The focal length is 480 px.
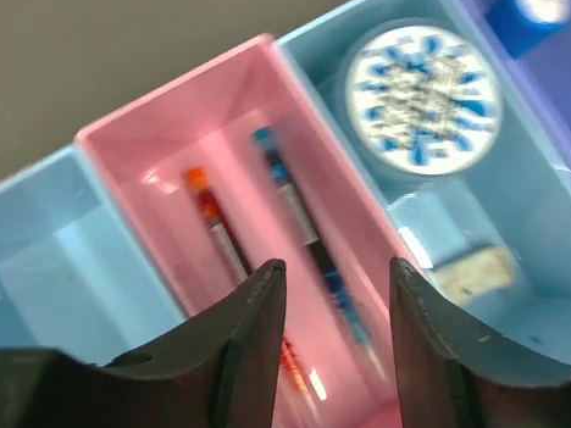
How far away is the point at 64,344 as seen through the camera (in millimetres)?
218

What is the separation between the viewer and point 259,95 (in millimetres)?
218

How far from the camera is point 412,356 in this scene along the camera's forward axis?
0.10 meters

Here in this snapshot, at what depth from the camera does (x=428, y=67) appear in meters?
0.17

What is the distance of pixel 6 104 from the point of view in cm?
23.2

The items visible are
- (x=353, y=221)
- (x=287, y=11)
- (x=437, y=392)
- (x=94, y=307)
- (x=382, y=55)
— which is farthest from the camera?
(x=287, y=11)

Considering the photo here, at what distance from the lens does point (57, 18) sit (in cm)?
23.9

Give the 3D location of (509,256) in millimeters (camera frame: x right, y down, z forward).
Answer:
(117, 22, 239)

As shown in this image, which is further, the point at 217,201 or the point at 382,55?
the point at 217,201

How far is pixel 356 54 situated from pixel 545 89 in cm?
14.1

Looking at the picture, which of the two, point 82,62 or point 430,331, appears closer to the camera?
point 430,331

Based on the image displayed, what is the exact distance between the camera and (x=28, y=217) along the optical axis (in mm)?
190

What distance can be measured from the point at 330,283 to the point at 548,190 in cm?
10.5

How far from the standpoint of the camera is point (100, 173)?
161 mm

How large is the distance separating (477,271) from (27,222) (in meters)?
0.20

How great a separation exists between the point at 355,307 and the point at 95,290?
0.389ft

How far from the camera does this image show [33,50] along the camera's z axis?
9.29 inches

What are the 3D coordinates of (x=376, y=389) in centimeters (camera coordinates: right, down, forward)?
(4.4, 8.4, 22.5)

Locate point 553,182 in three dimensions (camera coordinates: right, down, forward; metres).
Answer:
(0.109, -0.013, 0.184)

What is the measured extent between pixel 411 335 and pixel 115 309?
161 mm

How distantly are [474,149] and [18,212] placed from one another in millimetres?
168

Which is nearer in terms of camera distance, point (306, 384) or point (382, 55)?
point (382, 55)

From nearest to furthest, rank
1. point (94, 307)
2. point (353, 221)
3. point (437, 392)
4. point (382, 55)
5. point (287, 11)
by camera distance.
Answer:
point (437, 392) < point (382, 55) < point (353, 221) < point (94, 307) < point (287, 11)
